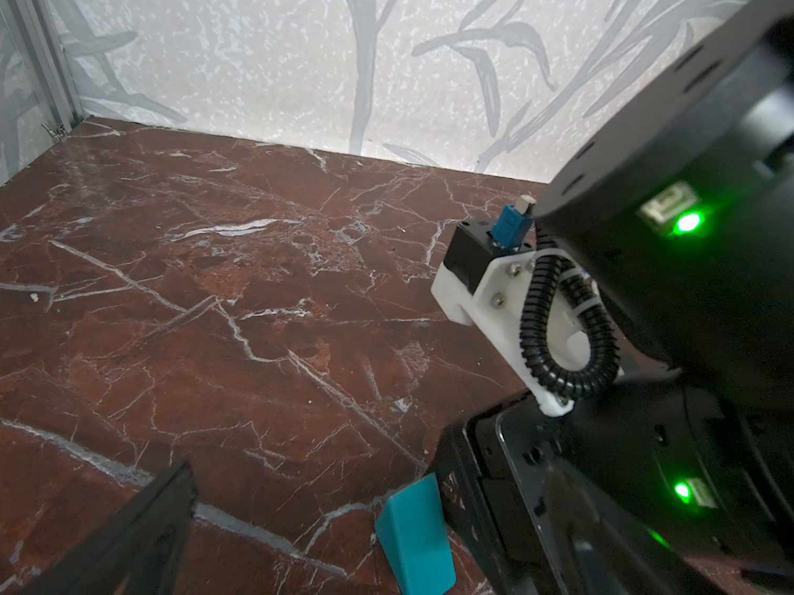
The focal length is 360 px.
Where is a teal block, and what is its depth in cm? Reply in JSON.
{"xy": [411, 527], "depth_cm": 17.6}
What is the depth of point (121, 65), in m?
0.46
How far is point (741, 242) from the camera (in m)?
0.06
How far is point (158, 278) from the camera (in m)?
0.30
